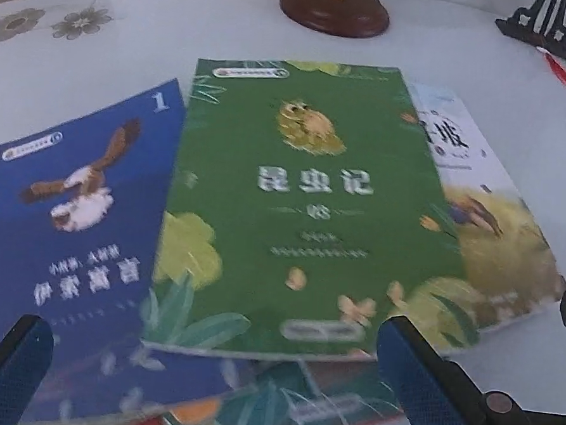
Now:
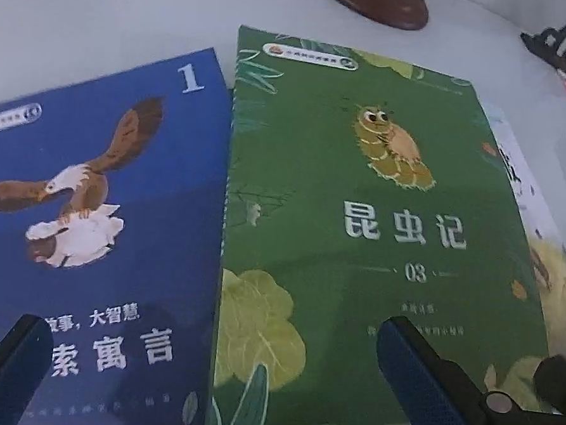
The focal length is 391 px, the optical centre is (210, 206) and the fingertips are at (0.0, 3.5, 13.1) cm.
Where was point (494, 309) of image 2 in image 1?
[400, 238]
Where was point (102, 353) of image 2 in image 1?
[94, 279]
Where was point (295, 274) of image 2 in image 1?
[217, 215]
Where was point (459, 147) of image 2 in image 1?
[375, 120]
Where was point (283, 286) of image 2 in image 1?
[207, 222]
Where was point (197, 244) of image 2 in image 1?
[158, 206]
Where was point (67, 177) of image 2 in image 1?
[78, 175]
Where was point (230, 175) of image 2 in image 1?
[177, 159]
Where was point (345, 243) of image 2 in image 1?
[257, 194]
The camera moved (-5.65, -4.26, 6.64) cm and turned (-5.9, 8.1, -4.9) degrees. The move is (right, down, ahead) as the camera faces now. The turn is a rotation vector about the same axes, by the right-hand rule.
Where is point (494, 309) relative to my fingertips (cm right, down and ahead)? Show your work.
Match in image 1: (400, 238)
Lens distortion: too large to triangulate
Depth ~ 13.9 cm
Right of the camera ~ 12.9 cm
Down from the camera ~ 4.7 cm
From the fingertips = (right, down, depth) - fingertips = (12.9, 4.7, 13.9) - (0.0, 3.5, 13.1) = (12.9, 1.2, 0.8) cm
Would closing now pinch that exact spot? no
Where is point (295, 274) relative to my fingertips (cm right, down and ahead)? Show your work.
Match in image 1: (217, 215)
Lens distortion: small
Without the rotation = (217, 215) rotated by (5.9, -8.1, 4.9) degrees = (162, 173)
Parallax in x = 162 - 295 = -133 px
Pixels from centre = 162 - 210 = -48 px
Depth = (focal length * move right - pixels from centre * move ahead) / parallax = (391 * (-5.65) - (-48) * 6.64) / (-133) = (-2209.15 - (-318.72)) / (-133) = -1890.43 / (-133) = 14.2 cm
Right of the camera = (x - centre x) * depth / focal length = (295 - 210) * 14.2 / 391 = 3.1 cm
Down from the camera = (y - centre y) * depth / focal length = (274 - 206) * 14.2 / 391 = 2.5 cm
From the fingertips = (right, down, depth) - fingertips = (3.1, 2.5, 14.2) - (0.0, 3.5, 13.1) = (3.1, -1.0, 1.1) cm
Would closing now pinch that exact spot? maybe
